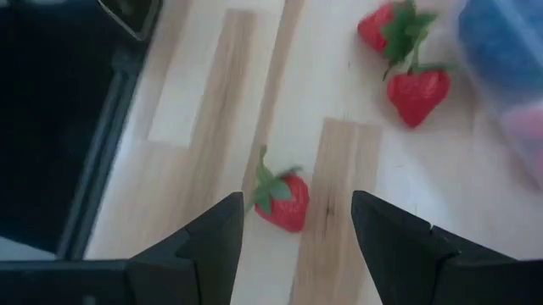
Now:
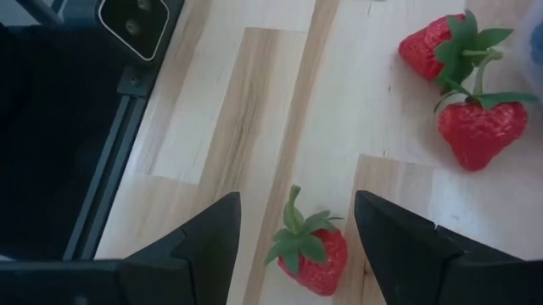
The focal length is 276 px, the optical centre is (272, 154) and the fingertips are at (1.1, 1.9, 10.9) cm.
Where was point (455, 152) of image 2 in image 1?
[399, 113]
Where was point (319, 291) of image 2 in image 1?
[288, 227]
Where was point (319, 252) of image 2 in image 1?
[286, 194]
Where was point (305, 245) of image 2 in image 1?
[274, 190]
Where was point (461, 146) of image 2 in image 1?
[403, 108]
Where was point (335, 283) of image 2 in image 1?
[302, 220]
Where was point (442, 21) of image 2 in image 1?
[388, 5]
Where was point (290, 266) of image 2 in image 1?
[264, 209]
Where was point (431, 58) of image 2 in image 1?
[379, 35]
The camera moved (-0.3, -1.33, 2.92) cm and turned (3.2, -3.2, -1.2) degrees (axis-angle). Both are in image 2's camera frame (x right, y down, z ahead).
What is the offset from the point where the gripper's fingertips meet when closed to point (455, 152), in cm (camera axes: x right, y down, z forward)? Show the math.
Match in image 1: (399, 113)
Lens distortion: small
With the camera's turn undone = (399, 113) rotated by (-3.2, 3.2, 1.2) degrees = (418, 131)
Disparity in x = 418 − 455 = -37 px
Pixels from centre = 418 − 272 = 146 px
Depth = (focal length × move right − pixels from centre × move ahead) ÷ disparity = (276 × (-0.3) − 146 × 2.92) ÷ (-37) = (-82.8 − 426.32) ÷ (-37) = -509.12 ÷ (-37) = 13.8 cm
Right of the camera = (x − centre x) × depth ÷ focal length = (455 − 272) × 13.8 ÷ 276 = 9.2 cm
Down from the camera = (y − centre y) × depth ÷ focal length = (152 − 154) × 13.8 ÷ 276 = -0.1 cm
Offset = (right, down, depth) − fingertips = (9.2, -0.1, 13.8) − (1.1, 1.9, 10.9) = (8.1, -2.0, 2.9) cm
Would the fingertips close on that exact spot? no
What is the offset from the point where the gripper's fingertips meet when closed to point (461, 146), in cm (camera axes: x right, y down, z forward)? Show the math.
Match in image 1: (403, 108)
Lens distortion: small
With the camera's turn undone = (403, 108) rotated by (-3.2, 3.2, 1.2) degrees = (422, 126)
Disparity in x = 422 − 461 = -39 px
Pixels from centre = 422 − 272 = 150 px
Depth = (focal length × move right − pixels from centre × move ahead) ÷ disparity = (276 × (-0.3) − 150 × 2.92) ÷ (-39) = (-82.8 − 438) ÷ (-39) = -520.8 ÷ (-39) = 13.4 cm
Right of the camera = (x − centre x) × depth ÷ focal length = (461 − 272) × 13.4 ÷ 276 = 9.2 cm
Down from the camera = (y − centre y) × depth ÷ focal length = (146 − 154) × 13.4 ÷ 276 = -0.4 cm
Offset = (right, down, depth) − fingertips = (9.2, -0.4, 13.4) − (1.1, 1.9, 10.9) = (8.1, -2.3, 2.5) cm
Would the fingertips close on that exact spot? no
